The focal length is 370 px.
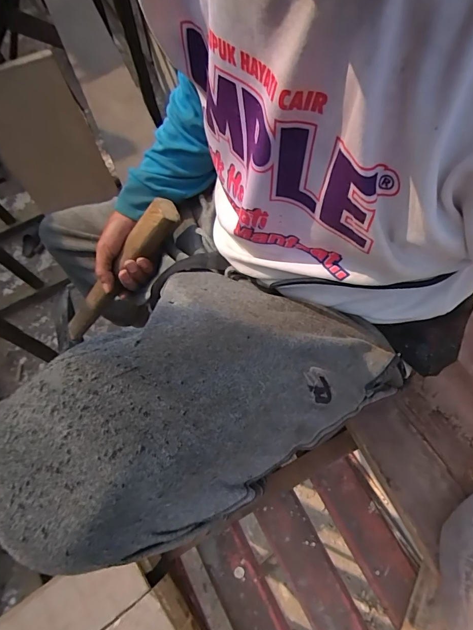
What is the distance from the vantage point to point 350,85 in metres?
0.177

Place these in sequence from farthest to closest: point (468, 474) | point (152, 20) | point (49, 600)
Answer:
point (468, 474), point (49, 600), point (152, 20)

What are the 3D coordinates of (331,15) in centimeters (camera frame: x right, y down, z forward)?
(4.1, -12.8, 16.0)

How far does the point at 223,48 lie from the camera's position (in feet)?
0.752

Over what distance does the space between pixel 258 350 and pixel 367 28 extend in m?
0.180

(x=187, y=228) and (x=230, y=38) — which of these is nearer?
(x=230, y=38)

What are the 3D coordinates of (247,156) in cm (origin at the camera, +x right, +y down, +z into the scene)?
(0.9, -12.1, 28.8)

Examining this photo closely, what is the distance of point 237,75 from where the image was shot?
0.236 metres

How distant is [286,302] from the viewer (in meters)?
0.362

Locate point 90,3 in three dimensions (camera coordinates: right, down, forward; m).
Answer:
(-0.368, -0.792, 0.989)

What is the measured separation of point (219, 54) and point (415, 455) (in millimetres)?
528

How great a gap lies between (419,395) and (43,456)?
1.743 ft

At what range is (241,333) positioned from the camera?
0.264m

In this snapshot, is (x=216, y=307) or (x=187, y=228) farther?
(x=187, y=228)

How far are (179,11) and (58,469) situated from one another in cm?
30.8

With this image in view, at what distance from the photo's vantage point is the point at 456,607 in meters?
0.351

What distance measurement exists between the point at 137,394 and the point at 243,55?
199 mm

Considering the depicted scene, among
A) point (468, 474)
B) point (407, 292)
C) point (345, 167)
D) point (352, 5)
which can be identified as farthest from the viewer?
point (468, 474)

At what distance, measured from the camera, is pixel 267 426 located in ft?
0.774

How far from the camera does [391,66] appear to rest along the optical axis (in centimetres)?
16.4

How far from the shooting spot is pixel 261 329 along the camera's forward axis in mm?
282

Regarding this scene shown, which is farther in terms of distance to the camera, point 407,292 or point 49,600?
point 49,600

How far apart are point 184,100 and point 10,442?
0.446 m
